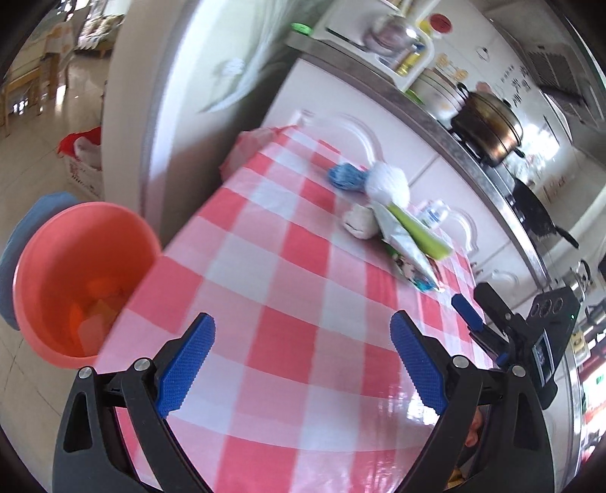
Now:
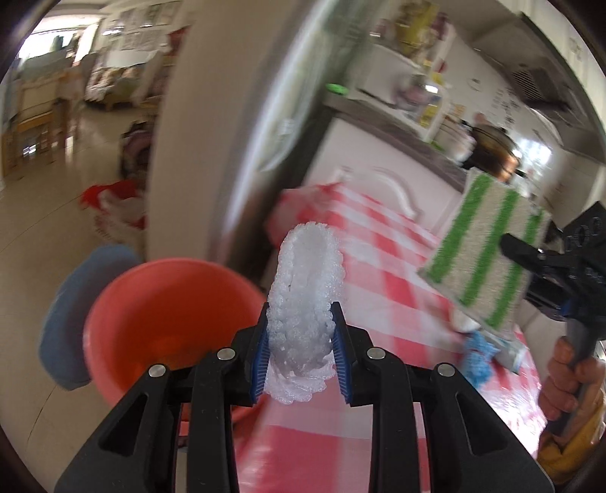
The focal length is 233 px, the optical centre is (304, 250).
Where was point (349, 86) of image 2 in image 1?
[317, 26]
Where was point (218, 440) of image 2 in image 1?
on the gripper
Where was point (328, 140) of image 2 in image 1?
[288, 81]
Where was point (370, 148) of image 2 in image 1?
[334, 92]
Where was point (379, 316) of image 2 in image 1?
[255, 277]
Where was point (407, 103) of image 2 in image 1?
[381, 46]
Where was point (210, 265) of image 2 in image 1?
[122, 209]
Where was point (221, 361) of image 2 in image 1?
on the gripper
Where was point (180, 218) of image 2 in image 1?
[121, 162]
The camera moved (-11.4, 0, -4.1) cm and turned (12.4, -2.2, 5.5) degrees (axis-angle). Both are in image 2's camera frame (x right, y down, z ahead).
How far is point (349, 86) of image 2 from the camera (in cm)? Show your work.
Same point in image 1: (317, 26)
Lens distortion: too large to triangulate
Depth ≈ 46.5 cm
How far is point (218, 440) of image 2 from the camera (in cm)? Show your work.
Same point in image 1: it moves with the camera, so can't triangulate
Depth ≈ 4.0 cm
